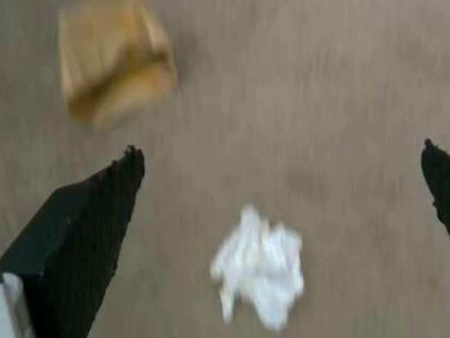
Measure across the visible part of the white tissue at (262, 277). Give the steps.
True span ≈ 11.5 cm
Edges: (217, 251), (298, 298)
Span in the image = √((298 − 217)² + (298 − 251)²) = 94 px
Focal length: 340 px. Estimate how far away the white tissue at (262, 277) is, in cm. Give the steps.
Depth = focal length × true span ÷ span in the image = 340 × 11.5 ÷ 94 = 41.6 cm
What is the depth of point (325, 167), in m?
0.496
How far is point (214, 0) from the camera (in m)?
0.618
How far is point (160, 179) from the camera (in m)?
0.499
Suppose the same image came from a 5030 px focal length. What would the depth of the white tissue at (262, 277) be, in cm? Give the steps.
Depth = focal length × true span ÷ span in the image = 5030 × 11.5 ÷ 94 = 615.4 cm
